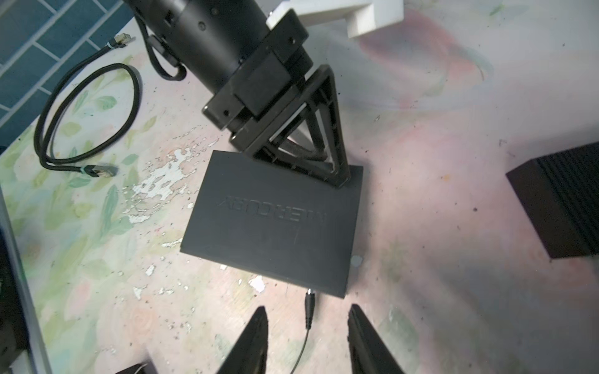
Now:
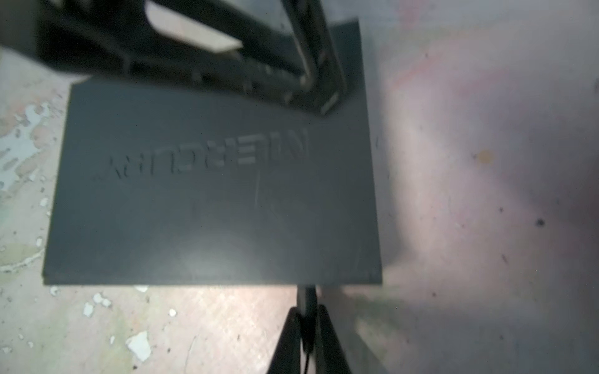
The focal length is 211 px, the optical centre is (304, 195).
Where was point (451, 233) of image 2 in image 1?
[431, 216]
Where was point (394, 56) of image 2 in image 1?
[397, 126]
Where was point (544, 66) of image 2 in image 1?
[474, 133]
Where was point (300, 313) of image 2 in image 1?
moved
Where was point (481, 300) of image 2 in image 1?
[448, 249]
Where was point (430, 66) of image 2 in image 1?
[416, 132]
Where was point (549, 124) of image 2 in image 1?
[478, 161]
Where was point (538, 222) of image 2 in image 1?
[474, 209]
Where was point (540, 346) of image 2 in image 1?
[478, 270]
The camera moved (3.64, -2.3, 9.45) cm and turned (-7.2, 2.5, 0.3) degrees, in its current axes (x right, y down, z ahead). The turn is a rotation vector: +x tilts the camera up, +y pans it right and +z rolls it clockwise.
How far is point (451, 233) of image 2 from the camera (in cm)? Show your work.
In image 1: (431, 216)
Lens distortion: small
Corrected for the turn = (431, 216) rotated by (7.2, -2.5, -0.3) degrees = (418, 189)
Parallax in y = 189 − 233 = -44 px
Pixels from centre = 189 − 195 = -6 px
Depth = (focal length × move down − pixels from centre × move ahead) / parallax = (211 × (-2.3) − (-6) × 9.45) / (-44) = (-485.3 − (-56.7)) / (-44) = -428.6 / (-44) = 9.7 cm
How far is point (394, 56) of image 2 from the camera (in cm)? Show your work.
In image 1: (397, 126)
Lens distortion: small, but non-square pixels can throw off triangulation
Depth ≈ 11.1 cm
